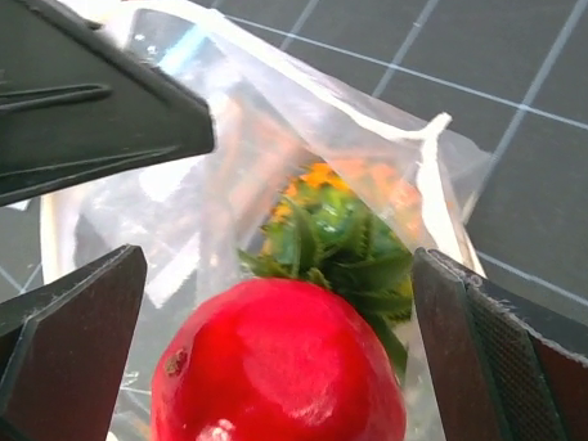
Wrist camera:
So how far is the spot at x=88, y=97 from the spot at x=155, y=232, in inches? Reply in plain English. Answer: Straight-line distance, the spot at x=88, y=97 to the spot at x=155, y=232: 11.6 inches.
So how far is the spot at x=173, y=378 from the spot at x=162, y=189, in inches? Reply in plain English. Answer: Straight-line distance, the spot at x=173, y=378 to the spot at x=162, y=189: 11.4 inches.
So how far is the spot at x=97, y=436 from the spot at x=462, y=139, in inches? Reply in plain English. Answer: Straight-line distance, the spot at x=97, y=436 to the spot at x=462, y=139: 12.3 inches.
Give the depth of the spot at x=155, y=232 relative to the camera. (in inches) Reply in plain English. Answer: From the lens, the spot at x=155, y=232 is about 16.4 inches away.
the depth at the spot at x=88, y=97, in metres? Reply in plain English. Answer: In this image, the depth of the spot at x=88, y=97 is roughly 0.133 metres.
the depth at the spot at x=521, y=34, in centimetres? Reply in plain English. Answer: From the viewpoint of this photo, the spot at x=521, y=34 is 36.6 centimetres away.
